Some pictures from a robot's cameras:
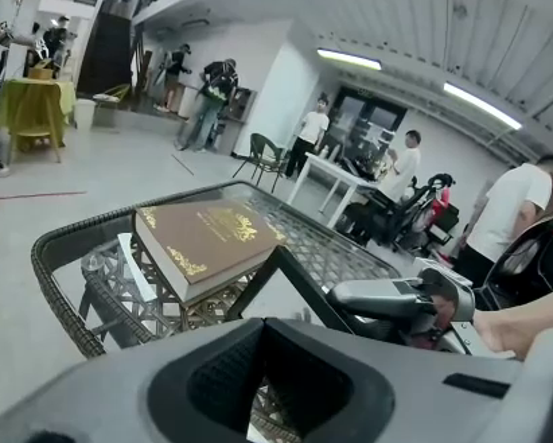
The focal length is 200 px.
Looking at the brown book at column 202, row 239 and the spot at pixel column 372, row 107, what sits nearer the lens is the brown book at column 202, row 239.
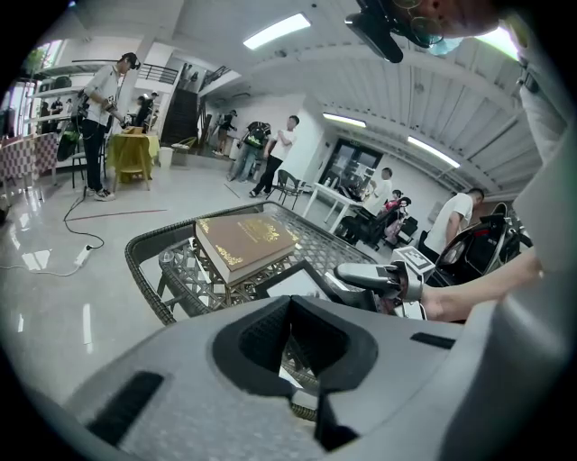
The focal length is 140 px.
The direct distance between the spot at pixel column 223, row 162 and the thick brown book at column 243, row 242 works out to three hundred ninety-nine centimetres.
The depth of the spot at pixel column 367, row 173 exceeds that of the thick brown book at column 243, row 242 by three hundred eighty-four centimetres.
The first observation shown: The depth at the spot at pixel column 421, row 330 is sixteen centimetres.
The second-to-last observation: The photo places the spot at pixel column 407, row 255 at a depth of three hundred twenty-two centimetres.
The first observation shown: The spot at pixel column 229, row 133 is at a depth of three hundred forty-six centimetres.
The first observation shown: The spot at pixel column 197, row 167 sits two hundred forty-eight centimetres from the camera.
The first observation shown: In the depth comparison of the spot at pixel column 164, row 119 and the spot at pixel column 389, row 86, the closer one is the spot at pixel column 164, row 119.
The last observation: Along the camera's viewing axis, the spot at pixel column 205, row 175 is two hundred sixty-four centimetres out.
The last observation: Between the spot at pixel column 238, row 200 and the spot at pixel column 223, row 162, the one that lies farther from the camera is the spot at pixel column 223, row 162.
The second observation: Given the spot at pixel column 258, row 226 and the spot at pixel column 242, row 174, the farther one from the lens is the spot at pixel column 242, row 174.
